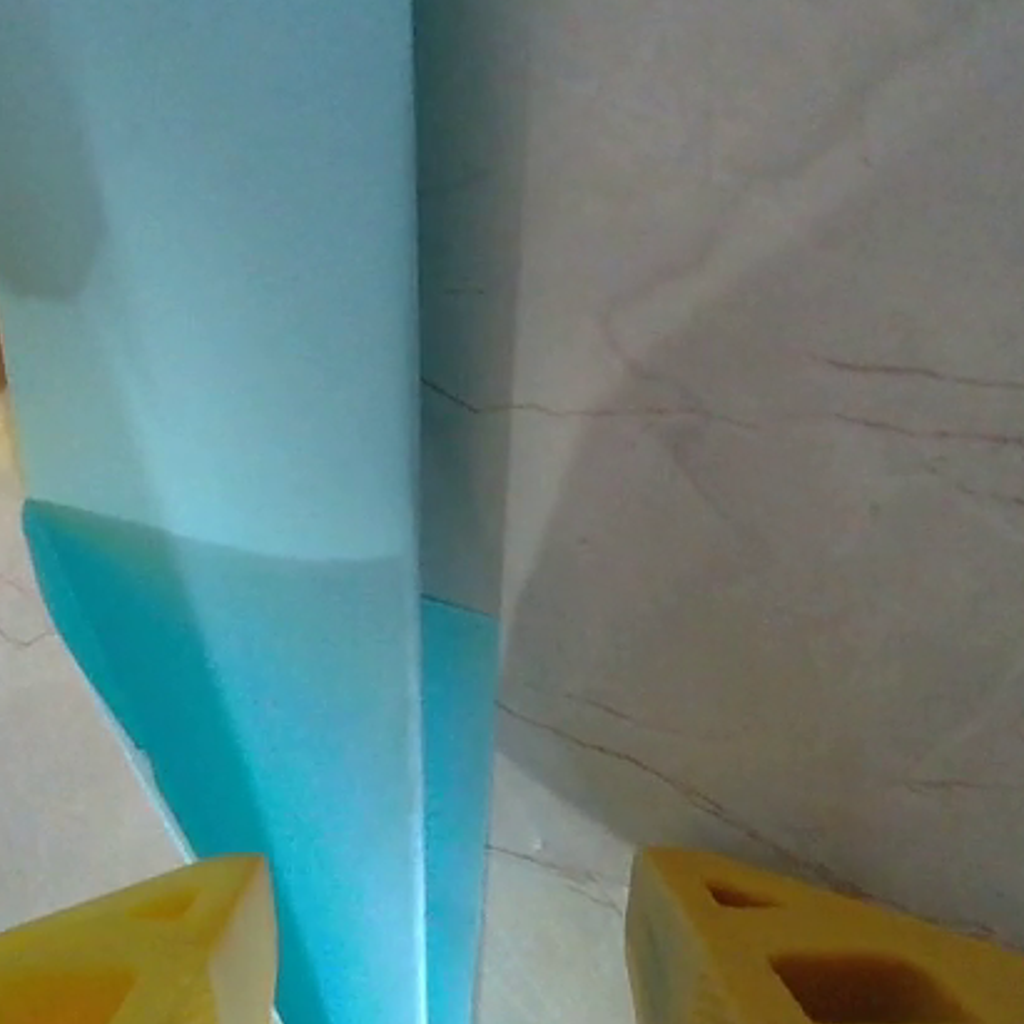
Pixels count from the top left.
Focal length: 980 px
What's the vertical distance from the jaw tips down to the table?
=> about 17 mm
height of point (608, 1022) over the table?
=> about 0 mm
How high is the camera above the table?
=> about 84 mm
